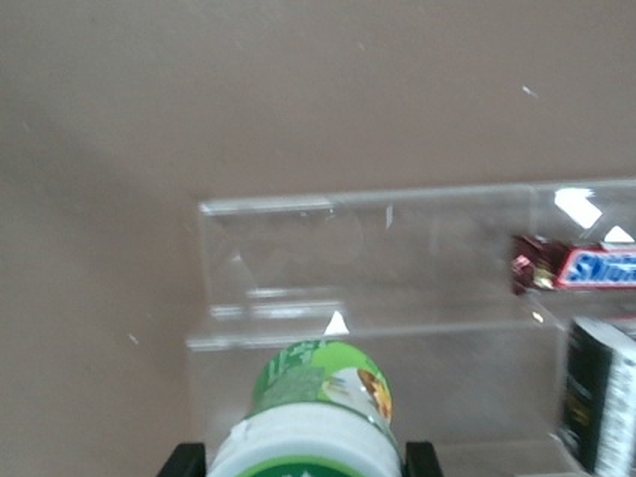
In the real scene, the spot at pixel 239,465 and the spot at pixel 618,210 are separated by thirty-eight centimetres, point to point.
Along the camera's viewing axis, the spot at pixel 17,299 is forty-five centimetres out.
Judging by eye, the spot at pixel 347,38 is forty-two centimetres from the camera.
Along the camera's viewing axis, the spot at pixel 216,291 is forty-four centimetres out.
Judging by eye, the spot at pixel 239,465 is thirteen centimetres from the camera.
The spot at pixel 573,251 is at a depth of thirty-eight centimetres.
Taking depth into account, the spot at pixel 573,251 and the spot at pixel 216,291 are twenty-six centimetres apart.
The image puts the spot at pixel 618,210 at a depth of forty-two centimetres.
